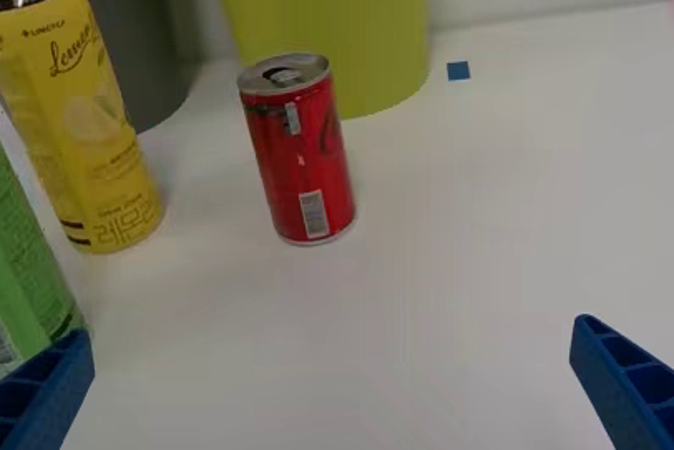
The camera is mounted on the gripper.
Across, is the red can seen at 297,148 bigger than 10cm?
Answer: No
Roughly how long would you say the red can seen at 297,148 is in cm? Roughly is fine.
Answer: 11
